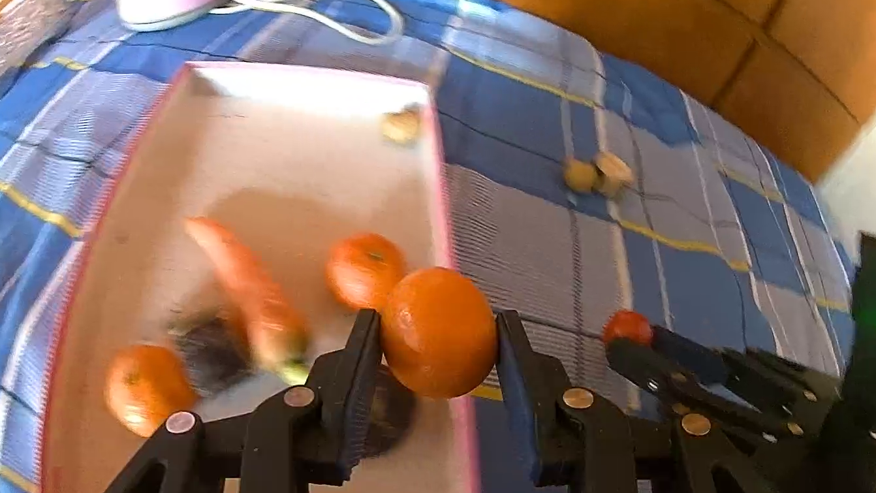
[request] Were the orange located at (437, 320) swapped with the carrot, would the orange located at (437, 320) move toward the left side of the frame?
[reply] yes
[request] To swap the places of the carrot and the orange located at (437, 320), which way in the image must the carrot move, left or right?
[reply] right
